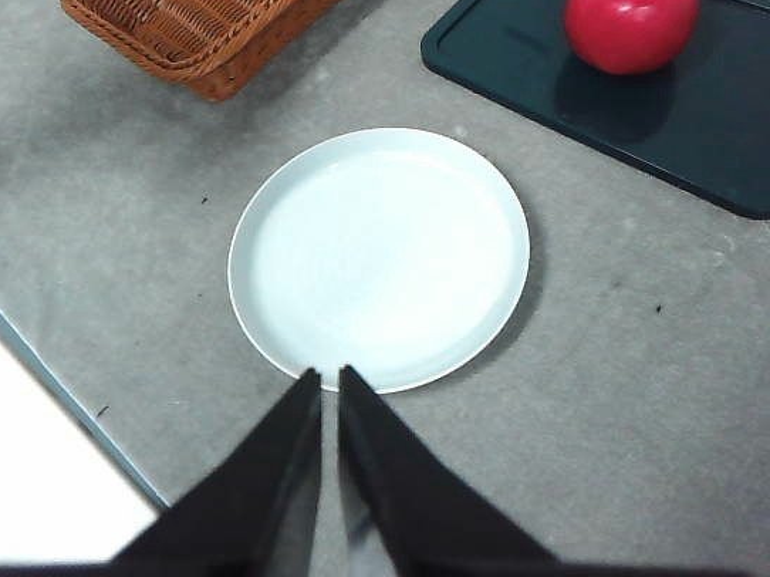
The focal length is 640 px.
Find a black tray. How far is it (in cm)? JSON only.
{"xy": [699, 130], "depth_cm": 39.8}
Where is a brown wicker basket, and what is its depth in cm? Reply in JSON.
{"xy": [223, 14], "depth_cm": 55.4}
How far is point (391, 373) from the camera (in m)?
0.360
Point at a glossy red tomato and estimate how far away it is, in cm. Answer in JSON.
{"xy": [631, 10], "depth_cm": 38.0}
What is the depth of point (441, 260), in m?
0.391
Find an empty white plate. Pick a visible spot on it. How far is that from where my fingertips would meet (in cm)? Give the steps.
Where the fingertips would meet: pixel (331, 387), depth ≈ 12.3 cm
Empty white plate: pixel (380, 257), depth ≈ 40.2 cm
Forward = object depth - fingertip depth = 40.2 - 12.3 = 27.9 cm
Right of the fingertips ≈ 3.3 cm
Down from the fingertips ≈ -1.5 cm
Straight-line distance = sqrt(forward^2 + right^2 + down^2) = sqrt(27.9^2 + 3.3^2 + (-1.5)^2) = 28.1 cm
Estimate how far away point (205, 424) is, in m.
0.377
